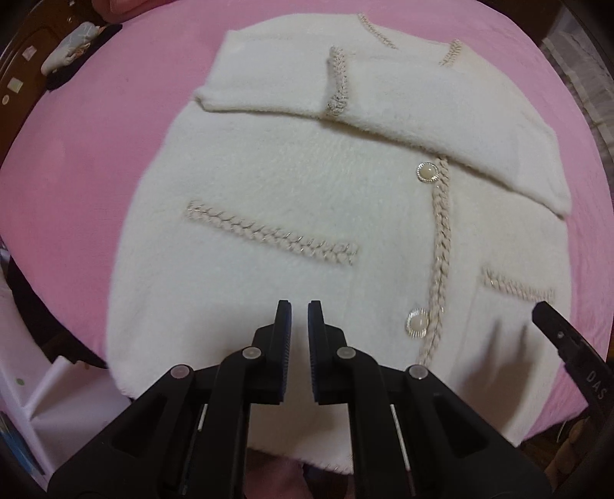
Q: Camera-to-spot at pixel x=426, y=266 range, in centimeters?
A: ~14.6 centimetres.
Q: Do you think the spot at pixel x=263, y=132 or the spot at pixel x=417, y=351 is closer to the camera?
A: The spot at pixel x=417, y=351.
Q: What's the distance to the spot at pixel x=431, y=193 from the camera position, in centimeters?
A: ~16.6 centimetres.
